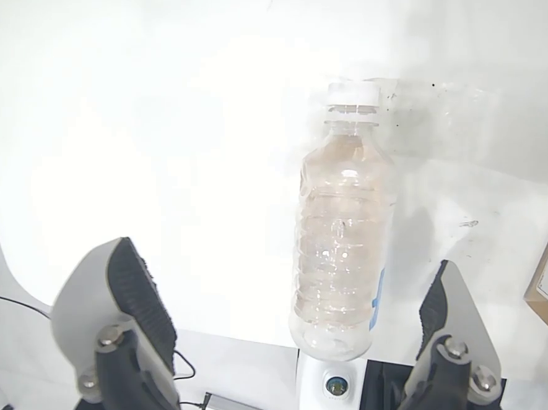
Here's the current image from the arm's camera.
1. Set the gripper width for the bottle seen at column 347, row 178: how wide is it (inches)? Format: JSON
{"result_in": 2.3}
